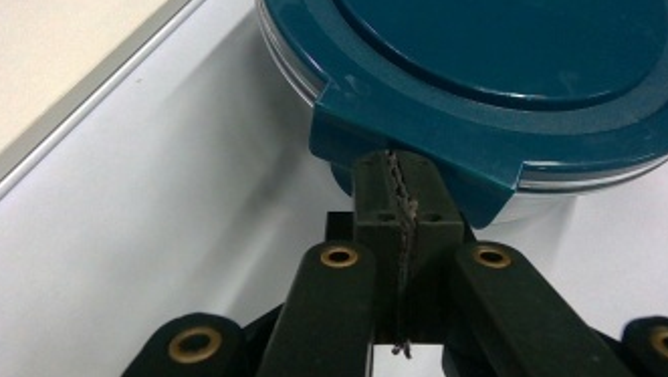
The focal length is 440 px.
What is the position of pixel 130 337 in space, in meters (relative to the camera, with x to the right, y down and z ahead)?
(-0.063, 0.046, 0.140)

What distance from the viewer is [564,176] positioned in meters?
0.096

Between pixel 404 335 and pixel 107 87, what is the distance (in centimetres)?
16.0

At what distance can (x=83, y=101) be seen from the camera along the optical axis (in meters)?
0.175

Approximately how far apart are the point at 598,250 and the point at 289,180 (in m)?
0.122

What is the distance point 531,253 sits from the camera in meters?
0.162

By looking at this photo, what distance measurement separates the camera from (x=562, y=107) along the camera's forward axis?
0.104 m

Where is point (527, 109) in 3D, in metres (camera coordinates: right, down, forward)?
(0.047, -0.019, 0.104)

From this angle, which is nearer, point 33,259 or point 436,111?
point 436,111

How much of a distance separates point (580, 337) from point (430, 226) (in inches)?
1.11

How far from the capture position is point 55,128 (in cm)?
16.8

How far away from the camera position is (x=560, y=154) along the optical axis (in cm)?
9.6

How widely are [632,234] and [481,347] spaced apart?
144mm

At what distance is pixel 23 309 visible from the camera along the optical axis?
142mm

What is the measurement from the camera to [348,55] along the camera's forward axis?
0.108 metres

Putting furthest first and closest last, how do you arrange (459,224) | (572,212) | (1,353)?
(572,212)
(1,353)
(459,224)

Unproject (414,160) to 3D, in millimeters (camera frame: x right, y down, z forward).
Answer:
(17, -6, 93)

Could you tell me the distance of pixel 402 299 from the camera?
3.14 inches

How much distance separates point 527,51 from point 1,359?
175 mm

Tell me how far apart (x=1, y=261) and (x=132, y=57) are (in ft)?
0.305

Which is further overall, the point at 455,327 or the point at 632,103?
the point at 632,103

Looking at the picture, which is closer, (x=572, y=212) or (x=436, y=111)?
(x=436, y=111)

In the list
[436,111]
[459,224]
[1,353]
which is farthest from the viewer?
[1,353]
